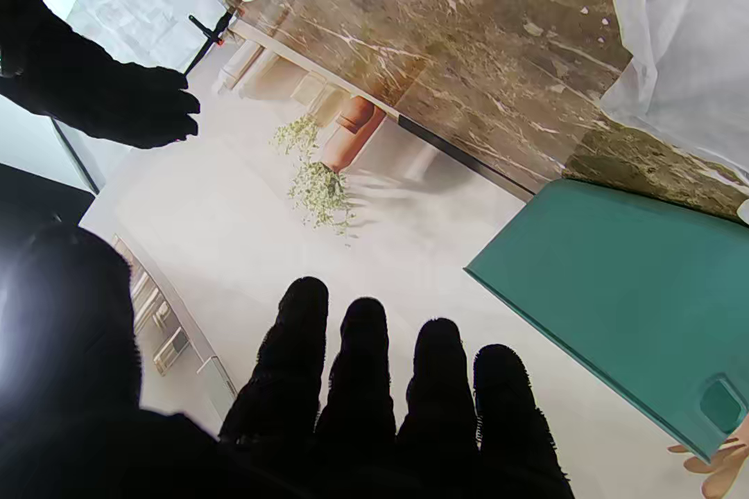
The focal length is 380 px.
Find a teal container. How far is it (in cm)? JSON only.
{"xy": [634, 276], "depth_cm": 29.6}
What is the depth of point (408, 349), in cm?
65.2
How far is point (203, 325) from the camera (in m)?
0.898
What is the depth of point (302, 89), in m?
0.890
